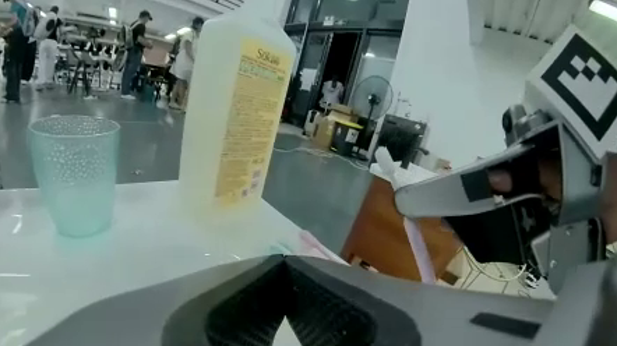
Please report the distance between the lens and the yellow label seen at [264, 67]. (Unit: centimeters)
20.3 cm.

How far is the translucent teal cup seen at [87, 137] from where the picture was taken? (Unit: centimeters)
12.3 cm.

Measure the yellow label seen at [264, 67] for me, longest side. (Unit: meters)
0.173 m.

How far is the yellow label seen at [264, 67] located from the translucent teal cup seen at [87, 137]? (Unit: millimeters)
167 mm.

